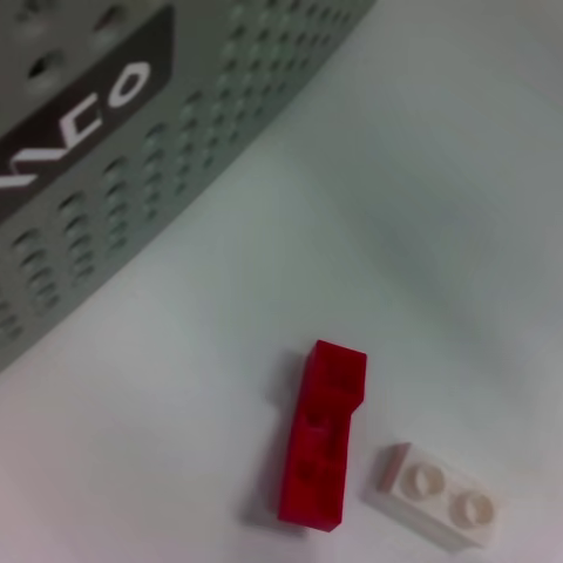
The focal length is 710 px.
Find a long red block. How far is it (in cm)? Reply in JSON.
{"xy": [331, 393], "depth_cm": 19.5}
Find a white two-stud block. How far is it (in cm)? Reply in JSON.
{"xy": [440, 503], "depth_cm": 19.6}
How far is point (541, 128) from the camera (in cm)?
25.3
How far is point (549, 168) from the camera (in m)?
0.248
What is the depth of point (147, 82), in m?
0.112
